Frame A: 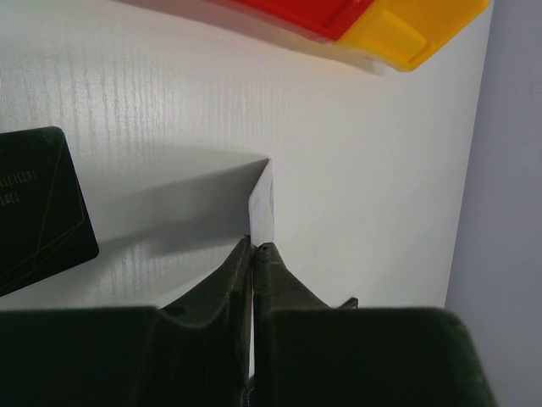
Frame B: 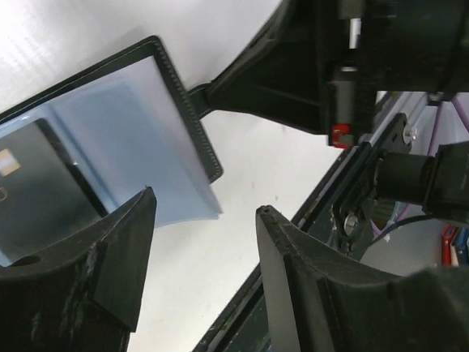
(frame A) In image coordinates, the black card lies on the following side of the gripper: left.
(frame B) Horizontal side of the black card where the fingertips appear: right
